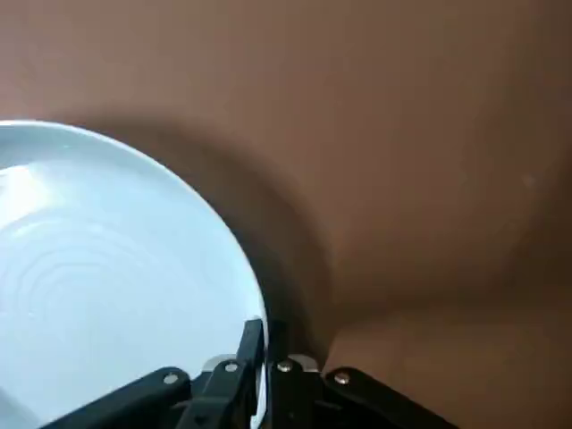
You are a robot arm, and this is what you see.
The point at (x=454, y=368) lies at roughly 17 centimeters from the camera.
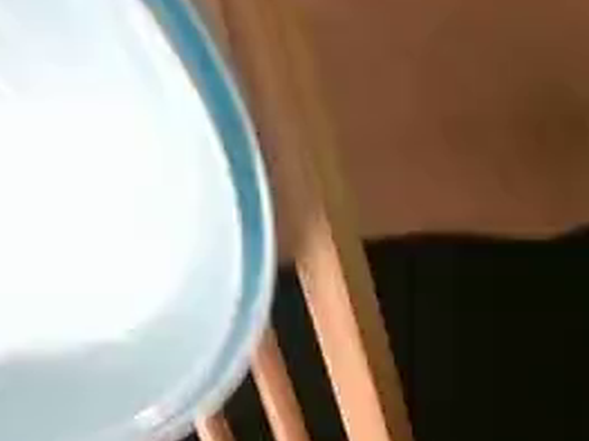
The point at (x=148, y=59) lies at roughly 16 centimeters from the camera.
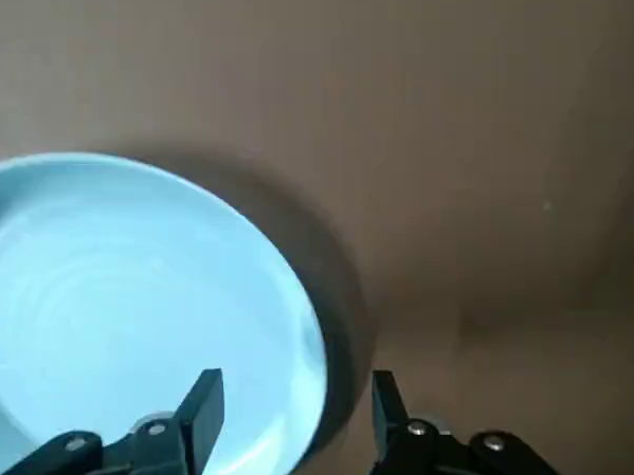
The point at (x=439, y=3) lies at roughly 15 centimeters from the camera.
